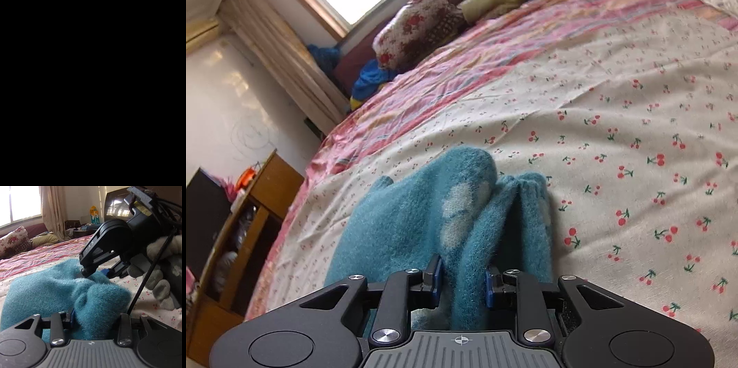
true distance the floral pillow @ [12, 241] to the surface at [84, 358]: 174.9 cm
range to the surface at [43, 217]: 180.1 cm
the surface at [76, 206] depth estimate: 205.5 cm
